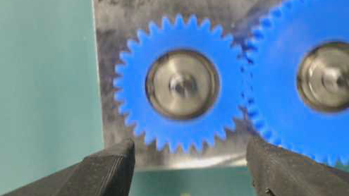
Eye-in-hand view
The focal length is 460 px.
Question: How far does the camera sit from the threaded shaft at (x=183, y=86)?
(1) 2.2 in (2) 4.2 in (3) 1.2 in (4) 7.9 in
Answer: 4

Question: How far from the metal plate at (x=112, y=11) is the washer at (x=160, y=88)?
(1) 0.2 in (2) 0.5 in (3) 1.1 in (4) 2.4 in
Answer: 4

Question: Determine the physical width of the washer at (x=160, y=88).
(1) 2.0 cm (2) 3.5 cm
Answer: 2

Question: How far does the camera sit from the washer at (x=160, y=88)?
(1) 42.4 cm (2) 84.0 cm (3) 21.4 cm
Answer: 3

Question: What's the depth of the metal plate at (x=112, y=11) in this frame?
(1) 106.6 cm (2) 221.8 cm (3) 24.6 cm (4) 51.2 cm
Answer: 3

